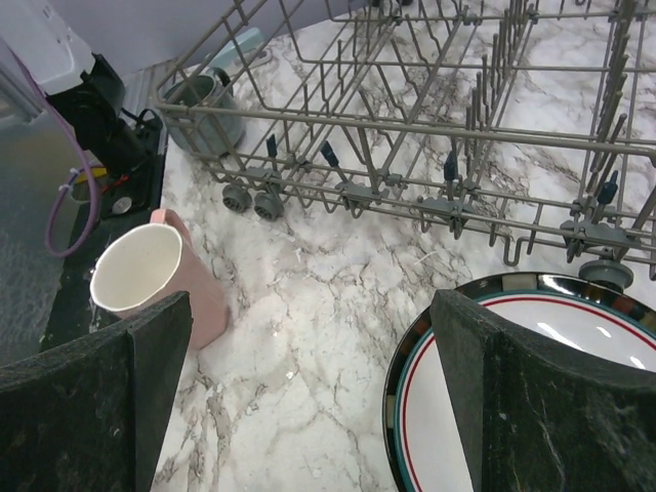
> If air were blown at the pink mug located at (x=151, y=263) from the outside inward toward the photo's middle, which way would the pink mug located at (x=151, y=263) be pushed, right or left?
Right.
> If I push the pink mug located at (x=151, y=263) from its right side, will it move toward the centre or away from the centre of the photo?
Away from the centre.
